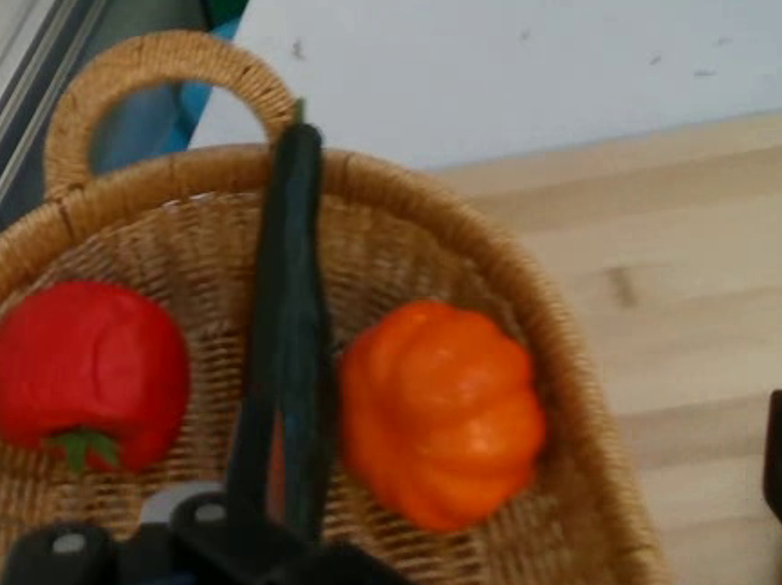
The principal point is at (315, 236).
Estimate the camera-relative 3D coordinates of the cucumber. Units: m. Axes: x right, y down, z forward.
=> (-0.010, 0.021, 0.397)
